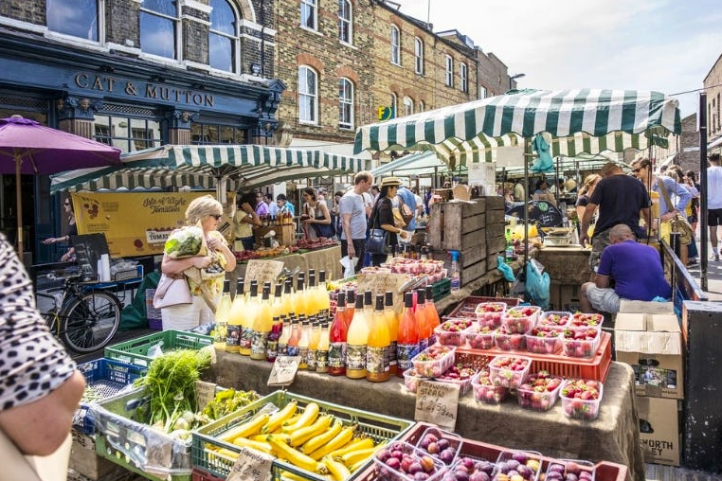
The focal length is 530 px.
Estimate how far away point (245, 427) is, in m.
2.66
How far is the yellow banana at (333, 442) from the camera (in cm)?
255.6
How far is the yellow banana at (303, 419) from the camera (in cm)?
271.4
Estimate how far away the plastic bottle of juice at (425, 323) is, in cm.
322.3
